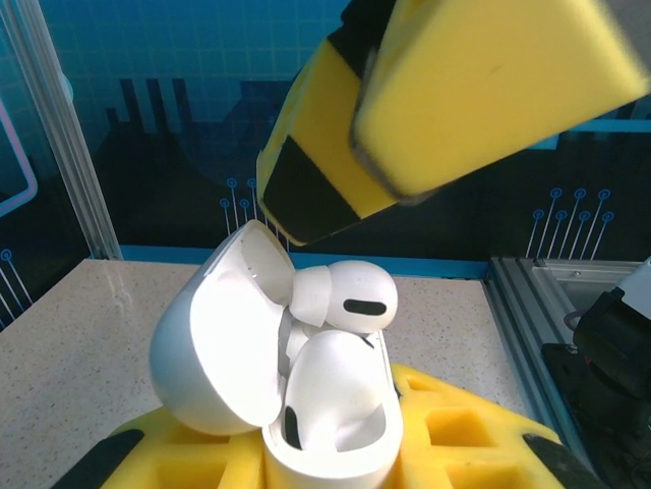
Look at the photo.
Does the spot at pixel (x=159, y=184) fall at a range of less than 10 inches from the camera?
no
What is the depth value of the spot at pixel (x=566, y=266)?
approx. 26 inches
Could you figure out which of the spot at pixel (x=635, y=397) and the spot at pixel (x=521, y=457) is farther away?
the spot at pixel (x=635, y=397)
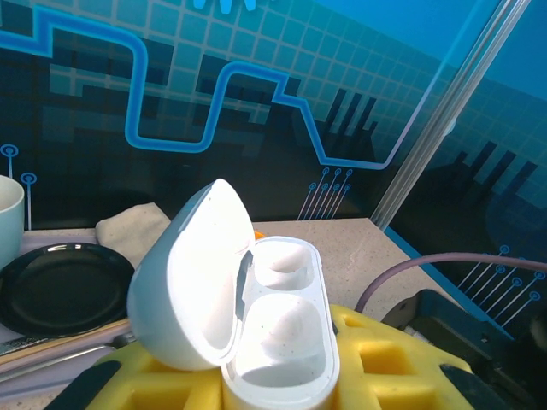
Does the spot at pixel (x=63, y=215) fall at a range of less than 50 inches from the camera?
yes
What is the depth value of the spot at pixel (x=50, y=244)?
approx. 17 inches
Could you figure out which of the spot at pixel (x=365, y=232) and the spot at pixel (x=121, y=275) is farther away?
the spot at pixel (x=365, y=232)
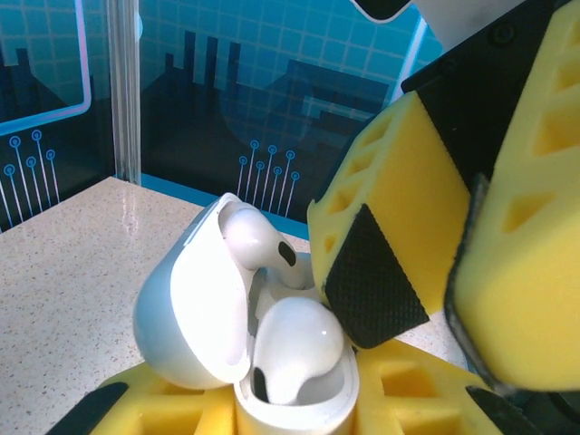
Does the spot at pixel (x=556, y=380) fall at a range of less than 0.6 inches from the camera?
no
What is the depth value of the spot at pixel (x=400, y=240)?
approx. 3 inches
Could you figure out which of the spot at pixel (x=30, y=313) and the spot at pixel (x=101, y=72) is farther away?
the spot at pixel (x=101, y=72)
